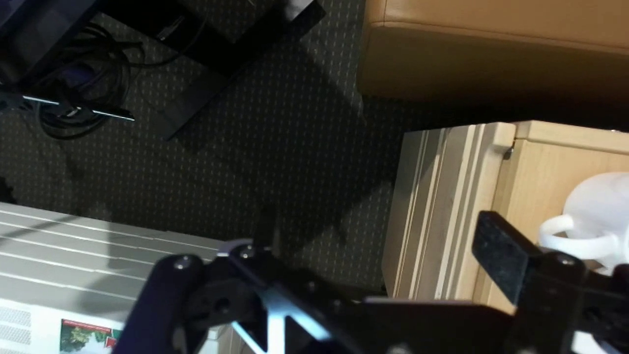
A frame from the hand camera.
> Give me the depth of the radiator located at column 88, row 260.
About 76.1 centimeters.
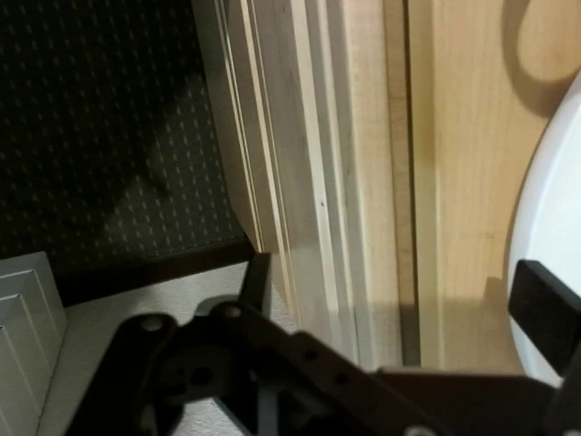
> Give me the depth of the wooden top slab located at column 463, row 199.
About 17.9 centimeters.
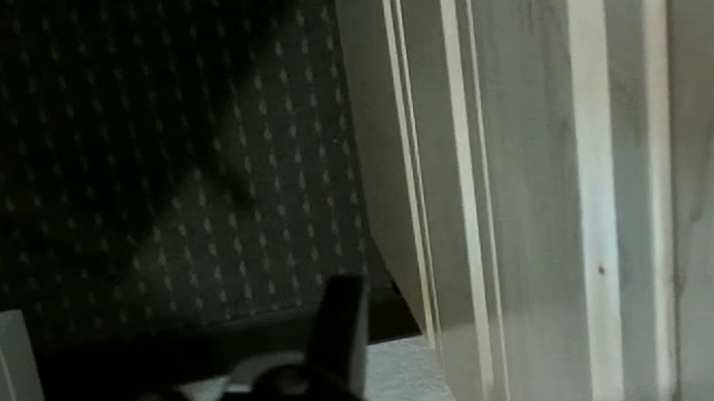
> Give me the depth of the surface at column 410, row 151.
About 48.0 centimeters.
